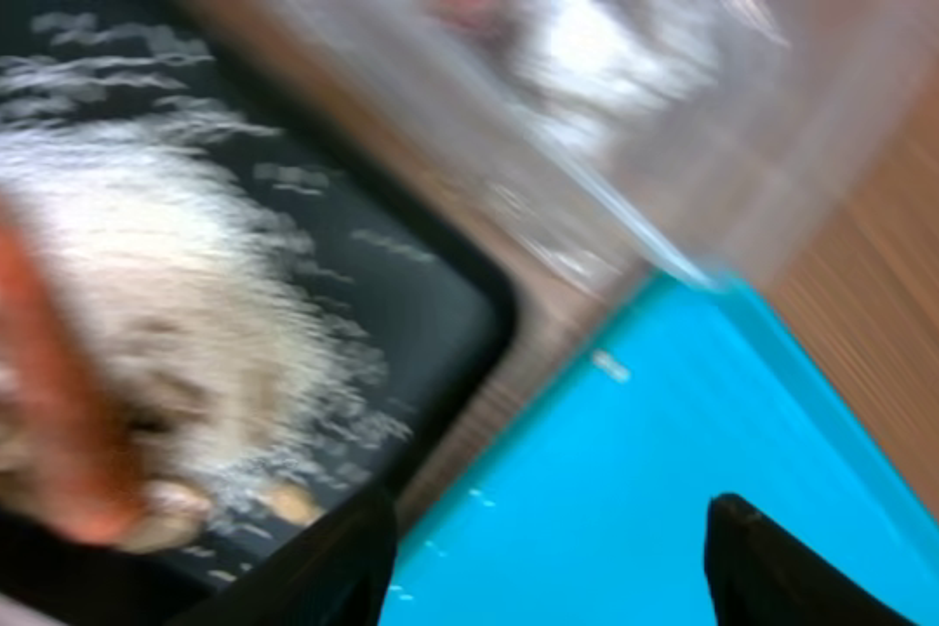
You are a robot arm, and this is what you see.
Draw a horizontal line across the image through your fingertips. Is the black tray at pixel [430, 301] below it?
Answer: no
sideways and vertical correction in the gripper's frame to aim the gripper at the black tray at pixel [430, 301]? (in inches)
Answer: 2.1 left, 1.3 down
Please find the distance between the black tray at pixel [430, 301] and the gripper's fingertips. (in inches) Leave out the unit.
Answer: 6.7
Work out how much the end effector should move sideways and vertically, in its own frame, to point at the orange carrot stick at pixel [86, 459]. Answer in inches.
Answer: 6.5 left, 2.4 down
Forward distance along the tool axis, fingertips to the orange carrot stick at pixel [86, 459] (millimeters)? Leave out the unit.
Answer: 84
